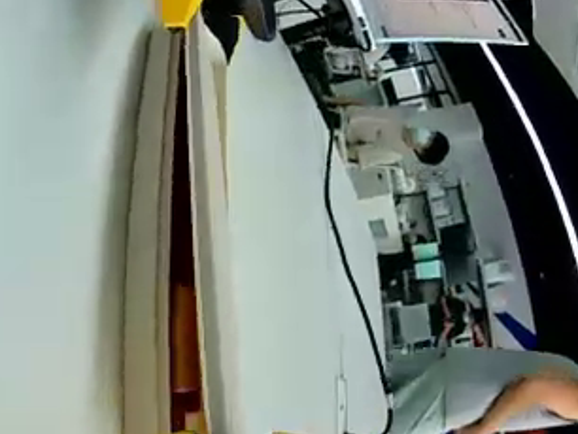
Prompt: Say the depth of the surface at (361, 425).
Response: 578 mm.

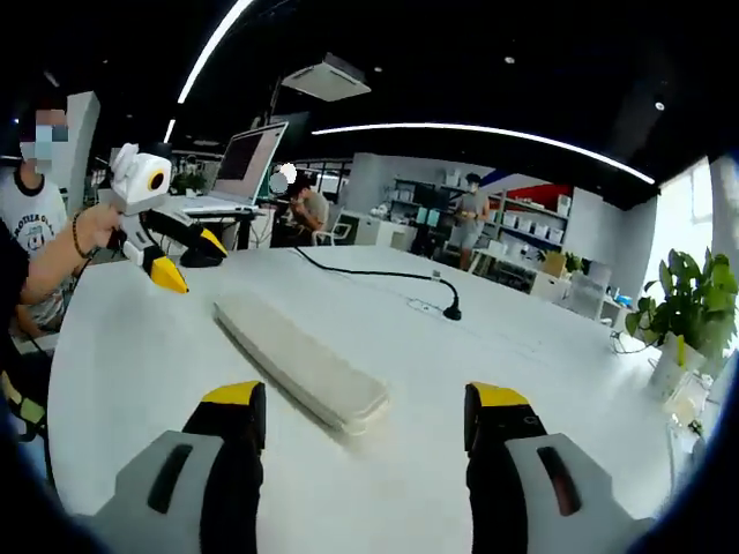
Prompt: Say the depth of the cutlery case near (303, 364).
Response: 202 mm.

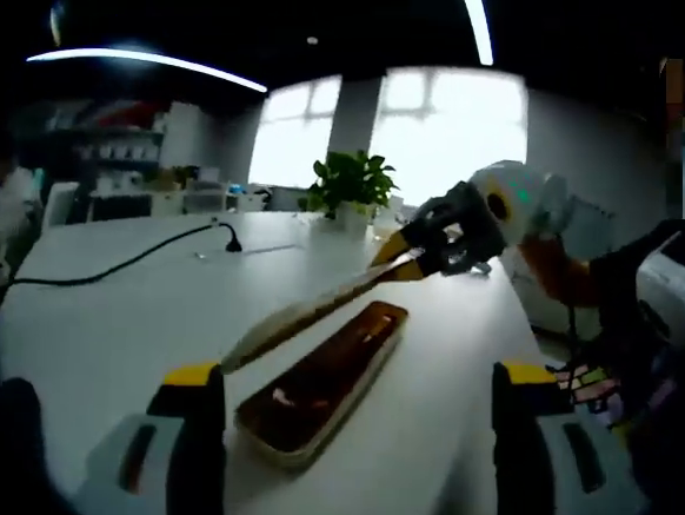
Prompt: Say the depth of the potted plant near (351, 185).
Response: 1036 mm.

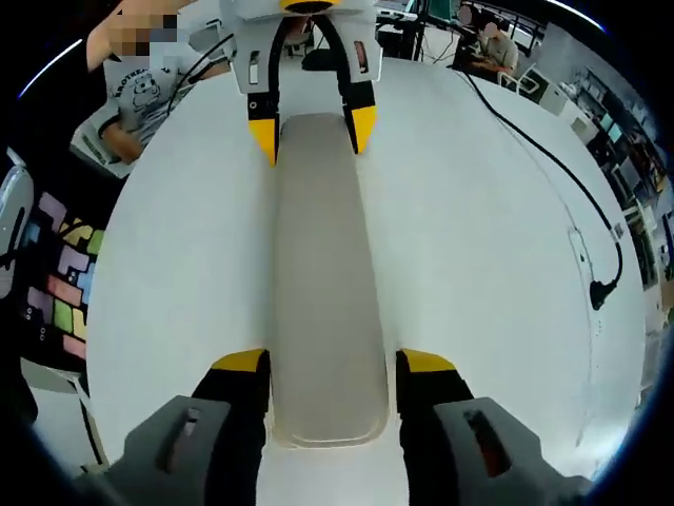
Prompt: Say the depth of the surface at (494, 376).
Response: 108 mm.

